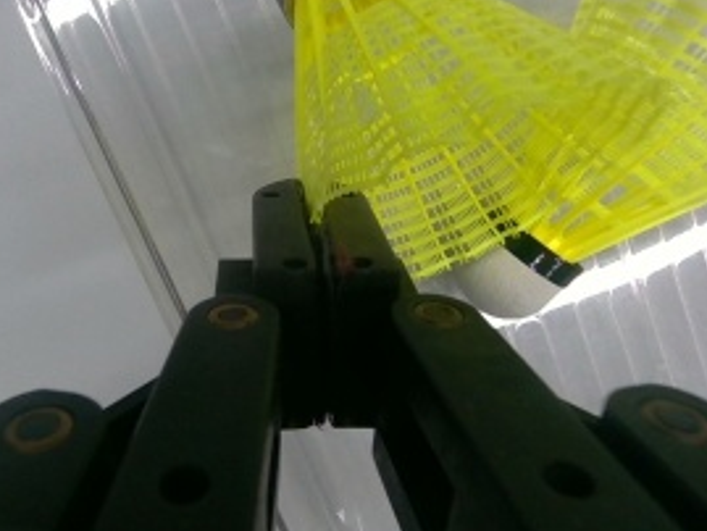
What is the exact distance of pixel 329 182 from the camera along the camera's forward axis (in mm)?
119

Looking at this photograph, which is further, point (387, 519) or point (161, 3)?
point (387, 519)

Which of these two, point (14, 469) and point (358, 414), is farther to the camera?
point (358, 414)

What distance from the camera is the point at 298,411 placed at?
3.47 inches

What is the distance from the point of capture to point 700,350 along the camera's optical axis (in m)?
0.189

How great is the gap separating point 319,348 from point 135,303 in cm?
8.5

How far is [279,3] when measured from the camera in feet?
0.470

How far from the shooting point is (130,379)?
156mm

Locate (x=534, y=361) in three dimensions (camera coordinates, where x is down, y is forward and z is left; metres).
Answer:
(0.029, 0.179, -0.053)

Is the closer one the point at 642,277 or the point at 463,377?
the point at 463,377

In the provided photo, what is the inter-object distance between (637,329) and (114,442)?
0.166m

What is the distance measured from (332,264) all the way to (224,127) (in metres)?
0.078

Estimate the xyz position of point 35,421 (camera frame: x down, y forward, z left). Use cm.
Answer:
(1.7, 5.8, 3.4)

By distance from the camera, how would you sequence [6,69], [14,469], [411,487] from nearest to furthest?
[14,469] < [411,487] < [6,69]

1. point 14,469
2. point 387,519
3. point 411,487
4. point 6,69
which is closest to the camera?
point 14,469

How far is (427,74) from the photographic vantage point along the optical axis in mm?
110

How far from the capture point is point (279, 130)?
0.155m

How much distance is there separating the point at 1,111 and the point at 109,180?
0.033m

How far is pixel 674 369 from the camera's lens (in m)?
0.189

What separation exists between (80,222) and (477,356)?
0.118m

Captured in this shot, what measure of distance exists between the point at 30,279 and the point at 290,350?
9.9 cm

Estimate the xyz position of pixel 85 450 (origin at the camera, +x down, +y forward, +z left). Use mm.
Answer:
(19, 55, 27)

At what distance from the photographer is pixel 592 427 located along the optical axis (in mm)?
69
